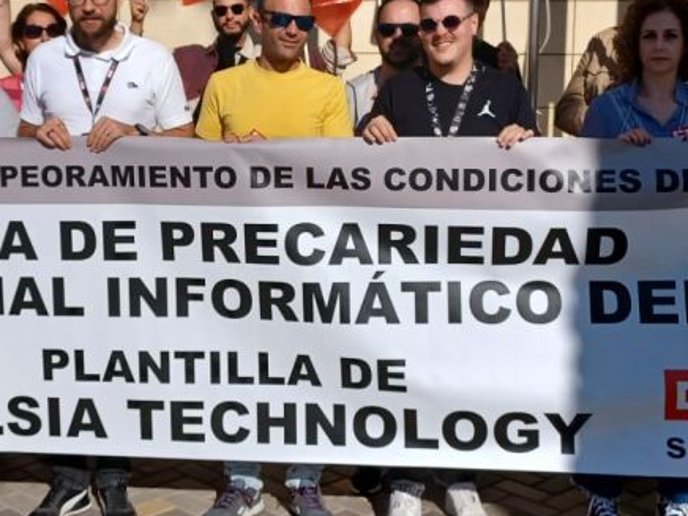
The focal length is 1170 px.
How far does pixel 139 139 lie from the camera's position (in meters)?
4.24

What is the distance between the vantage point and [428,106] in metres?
4.35

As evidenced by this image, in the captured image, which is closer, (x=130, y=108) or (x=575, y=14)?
(x=130, y=108)

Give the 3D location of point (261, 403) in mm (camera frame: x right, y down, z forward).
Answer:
(-307, 533, 4331)

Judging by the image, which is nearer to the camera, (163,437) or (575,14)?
(163,437)

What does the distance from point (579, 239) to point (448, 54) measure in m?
0.81

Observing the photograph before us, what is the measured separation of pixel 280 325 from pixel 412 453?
2.19ft

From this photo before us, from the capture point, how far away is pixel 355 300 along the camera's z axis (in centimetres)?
426

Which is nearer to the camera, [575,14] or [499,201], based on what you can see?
[499,201]

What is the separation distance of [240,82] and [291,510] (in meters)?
1.68

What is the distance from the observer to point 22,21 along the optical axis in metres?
6.13

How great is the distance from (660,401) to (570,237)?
2.16 feet

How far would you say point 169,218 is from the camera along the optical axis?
427 centimetres

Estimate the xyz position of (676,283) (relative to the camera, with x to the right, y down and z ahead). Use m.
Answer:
(1.16, 0.08, 4.21)

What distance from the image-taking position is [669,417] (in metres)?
4.26

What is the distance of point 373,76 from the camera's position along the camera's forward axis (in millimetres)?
5750

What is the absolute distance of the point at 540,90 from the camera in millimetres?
11163

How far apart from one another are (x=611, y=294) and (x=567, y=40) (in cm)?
719

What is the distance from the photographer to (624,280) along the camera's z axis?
4234 mm

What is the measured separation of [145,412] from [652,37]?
2279 millimetres

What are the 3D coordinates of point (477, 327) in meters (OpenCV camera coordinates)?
(0.47, 0.25, 4.26)
